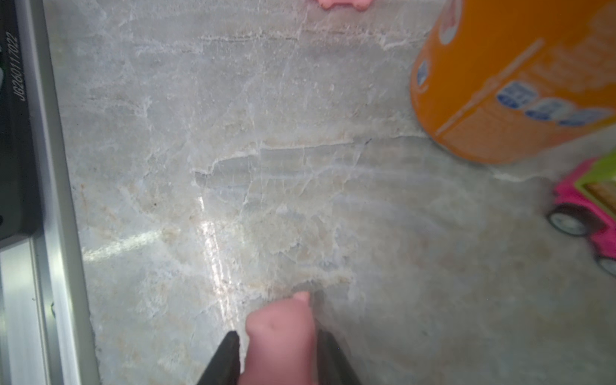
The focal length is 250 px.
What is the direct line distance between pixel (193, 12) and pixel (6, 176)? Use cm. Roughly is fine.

14

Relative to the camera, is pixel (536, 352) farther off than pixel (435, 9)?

Nope.

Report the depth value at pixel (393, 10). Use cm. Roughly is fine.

14

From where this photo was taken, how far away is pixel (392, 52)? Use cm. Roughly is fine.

14

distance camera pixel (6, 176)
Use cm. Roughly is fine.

12

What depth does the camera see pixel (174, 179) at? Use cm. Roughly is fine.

13

